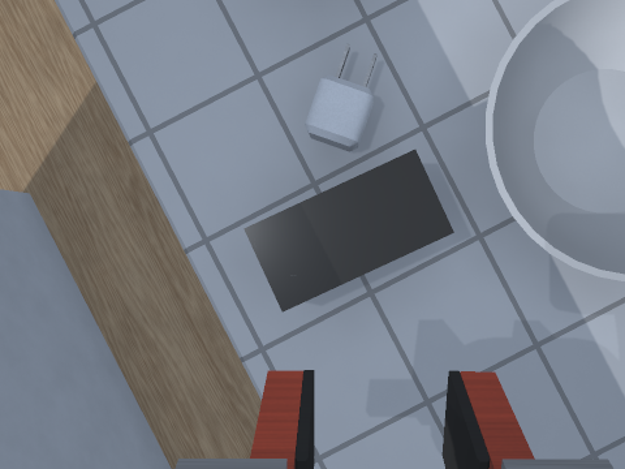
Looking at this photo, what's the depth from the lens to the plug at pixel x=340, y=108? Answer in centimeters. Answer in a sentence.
I'd estimate 26.4 centimeters.
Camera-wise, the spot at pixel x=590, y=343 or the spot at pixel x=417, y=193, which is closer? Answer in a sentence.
The closer one is the spot at pixel x=417, y=193.
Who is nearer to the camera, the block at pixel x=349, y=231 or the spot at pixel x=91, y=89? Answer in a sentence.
The block at pixel x=349, y=231 is nearer the lens.
